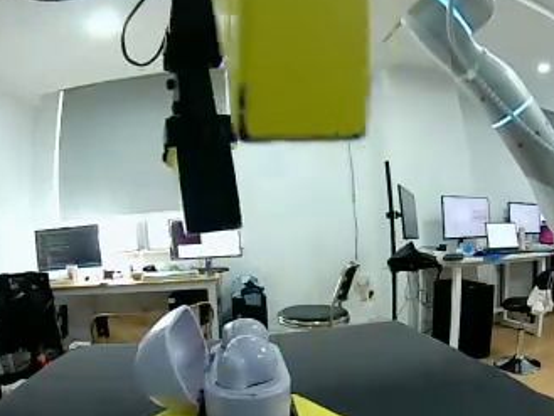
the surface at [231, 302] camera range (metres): 2.6
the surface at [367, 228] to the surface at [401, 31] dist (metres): 1.7
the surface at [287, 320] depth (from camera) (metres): 1.6
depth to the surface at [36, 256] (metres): 2.4
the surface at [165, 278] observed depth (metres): 2.2
